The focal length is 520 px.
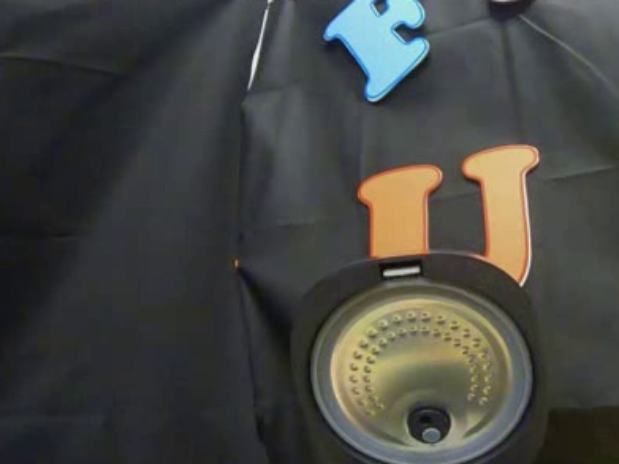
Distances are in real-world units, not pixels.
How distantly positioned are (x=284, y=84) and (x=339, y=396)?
825 millimetres

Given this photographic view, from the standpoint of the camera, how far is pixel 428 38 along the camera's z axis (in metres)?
0.85

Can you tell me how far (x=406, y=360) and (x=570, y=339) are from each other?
32.6 centimetres

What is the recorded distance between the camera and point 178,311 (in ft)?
2.94

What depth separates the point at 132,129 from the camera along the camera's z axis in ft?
3.14

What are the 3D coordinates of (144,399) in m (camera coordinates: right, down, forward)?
(-0.314, 0.313, 0.821)

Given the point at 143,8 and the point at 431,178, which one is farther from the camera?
the point at 143,8

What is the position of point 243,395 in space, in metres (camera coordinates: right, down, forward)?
(-0.139, 0.331, 0.889)

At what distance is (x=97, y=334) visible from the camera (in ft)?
2.72

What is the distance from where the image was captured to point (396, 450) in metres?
0.40

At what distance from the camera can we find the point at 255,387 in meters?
0.90

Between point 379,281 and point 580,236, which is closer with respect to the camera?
point 379,281

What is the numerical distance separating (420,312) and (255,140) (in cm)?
73.7

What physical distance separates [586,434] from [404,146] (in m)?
0.59

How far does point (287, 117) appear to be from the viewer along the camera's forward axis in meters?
1.01

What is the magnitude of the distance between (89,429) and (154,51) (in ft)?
2.72

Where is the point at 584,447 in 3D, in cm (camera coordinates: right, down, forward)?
(36.1, 33.7, 54.9)

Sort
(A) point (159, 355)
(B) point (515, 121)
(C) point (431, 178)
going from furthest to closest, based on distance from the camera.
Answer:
(A) point (159, 355)
(C) point (431, 178)
(B) point (515, 121)

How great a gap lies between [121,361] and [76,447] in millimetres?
195

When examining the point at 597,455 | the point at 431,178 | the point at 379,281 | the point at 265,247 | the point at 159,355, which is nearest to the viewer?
the point at 379,281

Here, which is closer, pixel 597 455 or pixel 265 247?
pixel 597 455

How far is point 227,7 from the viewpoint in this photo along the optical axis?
3.615 feet

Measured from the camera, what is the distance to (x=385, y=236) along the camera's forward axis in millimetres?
805
